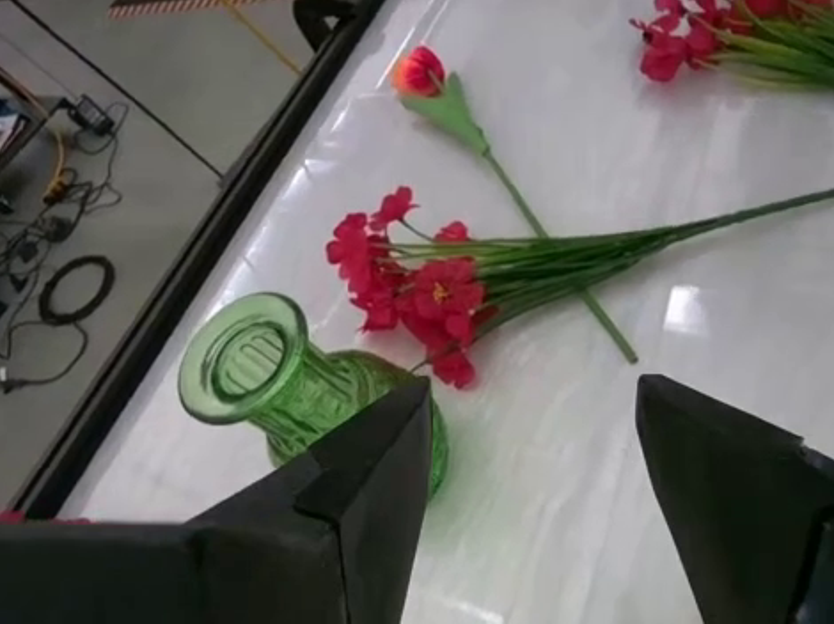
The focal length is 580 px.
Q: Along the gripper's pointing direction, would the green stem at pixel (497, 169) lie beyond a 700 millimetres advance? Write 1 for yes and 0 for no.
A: 0
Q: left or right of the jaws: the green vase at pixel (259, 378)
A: left
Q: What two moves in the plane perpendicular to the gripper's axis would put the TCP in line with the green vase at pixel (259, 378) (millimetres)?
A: 85 left; 33 down
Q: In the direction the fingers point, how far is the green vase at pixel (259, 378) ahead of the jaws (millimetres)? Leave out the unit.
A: 78
